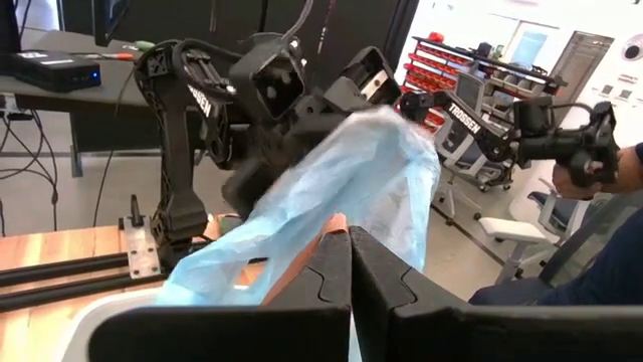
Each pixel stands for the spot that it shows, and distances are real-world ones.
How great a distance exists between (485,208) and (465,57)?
1.62 metres

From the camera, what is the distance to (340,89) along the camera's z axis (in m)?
0.26

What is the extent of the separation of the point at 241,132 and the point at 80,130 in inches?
93.08

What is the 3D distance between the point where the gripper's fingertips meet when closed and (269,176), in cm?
15.2

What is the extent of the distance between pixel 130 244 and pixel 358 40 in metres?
2.61

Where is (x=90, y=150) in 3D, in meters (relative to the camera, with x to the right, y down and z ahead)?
(-1.619, -0.235, 2.238)

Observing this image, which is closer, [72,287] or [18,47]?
[72,287]

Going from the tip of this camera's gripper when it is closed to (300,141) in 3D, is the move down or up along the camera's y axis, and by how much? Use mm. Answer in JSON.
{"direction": "up", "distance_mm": 52}

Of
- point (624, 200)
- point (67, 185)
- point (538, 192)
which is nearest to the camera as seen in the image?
point (624, 200)

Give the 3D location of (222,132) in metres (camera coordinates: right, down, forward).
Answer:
(-0.116, -0.059, 0.370)

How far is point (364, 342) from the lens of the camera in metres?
0.08

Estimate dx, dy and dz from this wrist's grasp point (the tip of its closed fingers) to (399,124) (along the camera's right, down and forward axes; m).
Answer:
(0.033, -0.054, 0.079)

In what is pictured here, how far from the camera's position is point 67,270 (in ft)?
1.90

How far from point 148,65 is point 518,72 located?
3.60 m

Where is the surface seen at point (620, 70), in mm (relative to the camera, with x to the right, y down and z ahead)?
(2121, -812, 2313)

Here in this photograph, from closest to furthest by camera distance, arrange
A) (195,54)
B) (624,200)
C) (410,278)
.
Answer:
1. (410,278)
2. (195,54)
3. (624,200)

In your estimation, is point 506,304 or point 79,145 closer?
point 506,304

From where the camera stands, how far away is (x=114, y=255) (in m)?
0.63

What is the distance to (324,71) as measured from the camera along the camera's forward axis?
282.0cm

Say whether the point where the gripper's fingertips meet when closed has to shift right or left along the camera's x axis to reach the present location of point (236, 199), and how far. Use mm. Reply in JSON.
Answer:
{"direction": "left", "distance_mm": 73}

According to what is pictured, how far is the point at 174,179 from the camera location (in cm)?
55.5

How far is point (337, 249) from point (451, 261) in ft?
7.93

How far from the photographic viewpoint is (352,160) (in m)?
0.18

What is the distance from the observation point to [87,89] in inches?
29.64

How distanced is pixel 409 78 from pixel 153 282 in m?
3.70

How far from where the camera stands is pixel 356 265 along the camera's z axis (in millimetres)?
85

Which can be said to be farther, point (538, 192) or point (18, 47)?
point (538, 192)
